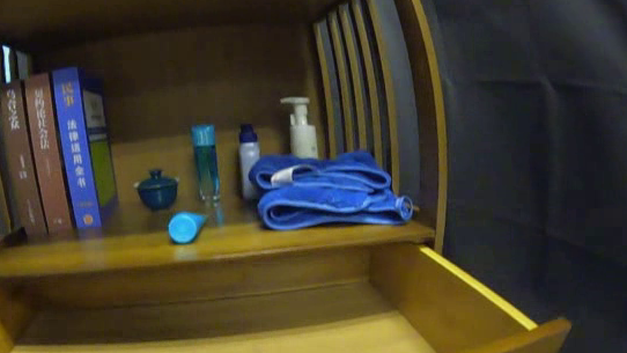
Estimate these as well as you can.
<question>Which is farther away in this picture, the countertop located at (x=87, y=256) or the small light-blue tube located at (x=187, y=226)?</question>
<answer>small light-blue tube</answer>
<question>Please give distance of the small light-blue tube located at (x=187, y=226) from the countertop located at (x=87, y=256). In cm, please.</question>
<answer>11.9</answer>
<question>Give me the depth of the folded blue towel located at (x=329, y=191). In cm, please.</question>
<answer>43.1</answer>
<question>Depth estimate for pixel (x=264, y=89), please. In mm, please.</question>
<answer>680</answer>
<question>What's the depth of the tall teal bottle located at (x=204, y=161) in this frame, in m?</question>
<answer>0.579</answer>
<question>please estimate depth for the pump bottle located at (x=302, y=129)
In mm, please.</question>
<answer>616</answer>
